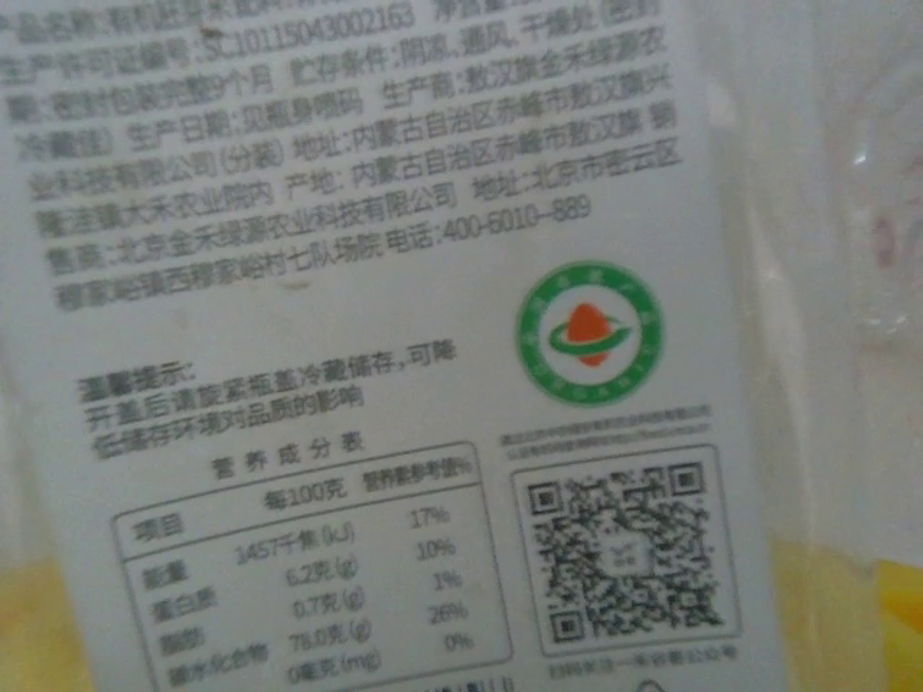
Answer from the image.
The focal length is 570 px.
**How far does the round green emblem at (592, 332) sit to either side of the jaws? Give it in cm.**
right 1.1 cm

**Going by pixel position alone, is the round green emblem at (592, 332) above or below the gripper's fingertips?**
above

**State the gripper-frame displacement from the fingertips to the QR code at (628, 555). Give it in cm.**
right 1.5 cm, up 3.4 cm, back 3.1 cm

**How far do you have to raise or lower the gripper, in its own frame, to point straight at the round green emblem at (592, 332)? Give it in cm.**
up 5.2 cm

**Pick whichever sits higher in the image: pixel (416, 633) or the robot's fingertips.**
the robot's fingertips

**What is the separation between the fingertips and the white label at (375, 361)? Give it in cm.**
roughly 5.7 cm

